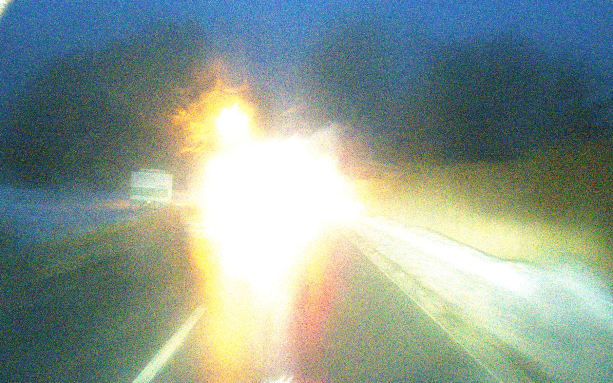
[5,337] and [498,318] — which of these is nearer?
[5,337]

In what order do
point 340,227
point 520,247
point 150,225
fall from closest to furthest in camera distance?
1. point 520,247
2. point 150,225
3. point 340,227

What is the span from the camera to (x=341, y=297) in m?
8.28

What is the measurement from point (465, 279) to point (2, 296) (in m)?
7.37

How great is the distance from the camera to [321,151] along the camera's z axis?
69.9m

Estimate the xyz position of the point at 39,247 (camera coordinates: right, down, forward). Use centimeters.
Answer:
(-618, 125, 1270)

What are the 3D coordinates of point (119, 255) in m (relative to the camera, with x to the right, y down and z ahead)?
(-4.42, 1.43, 12.95)

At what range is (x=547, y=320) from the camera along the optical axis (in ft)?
20.5

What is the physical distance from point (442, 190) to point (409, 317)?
406 inches

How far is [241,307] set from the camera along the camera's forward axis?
7391 millimetres

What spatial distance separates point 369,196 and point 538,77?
3563 centimetres

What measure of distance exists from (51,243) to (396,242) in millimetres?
9282

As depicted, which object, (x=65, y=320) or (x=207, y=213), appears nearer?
(x=65, y=320)

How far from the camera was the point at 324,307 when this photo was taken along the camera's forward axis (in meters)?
7.40

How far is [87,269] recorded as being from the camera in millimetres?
10534

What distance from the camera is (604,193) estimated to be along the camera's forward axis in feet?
25.6

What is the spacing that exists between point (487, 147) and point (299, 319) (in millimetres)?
60560

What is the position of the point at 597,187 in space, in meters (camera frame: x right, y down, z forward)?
(4.26, -0.06, 7.99)

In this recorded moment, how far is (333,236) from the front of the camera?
19.2 meters

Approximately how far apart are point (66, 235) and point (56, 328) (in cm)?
937

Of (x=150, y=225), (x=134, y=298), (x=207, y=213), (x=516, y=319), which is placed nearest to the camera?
(x=516, y=319)

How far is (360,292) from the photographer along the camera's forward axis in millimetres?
8663

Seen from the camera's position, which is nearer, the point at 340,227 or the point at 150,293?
the point at 150,293
